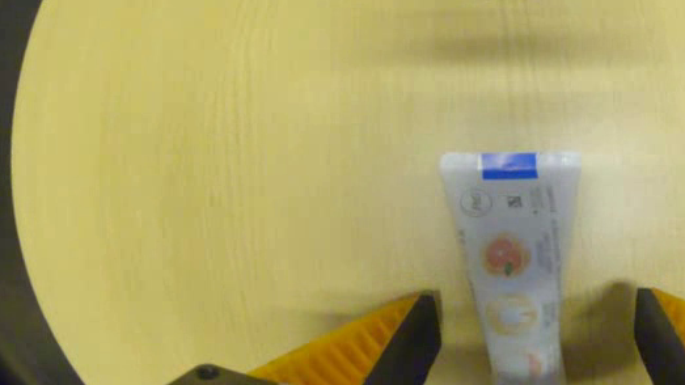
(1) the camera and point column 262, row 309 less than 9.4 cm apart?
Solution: No.
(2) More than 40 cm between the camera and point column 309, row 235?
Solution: No.
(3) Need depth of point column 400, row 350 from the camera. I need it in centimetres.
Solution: Approximately 12.6 cm.
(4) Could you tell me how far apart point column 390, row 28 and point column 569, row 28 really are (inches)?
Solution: Approximately 3.3 in.
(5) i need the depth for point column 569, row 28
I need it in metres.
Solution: Approximately 0.148 m.
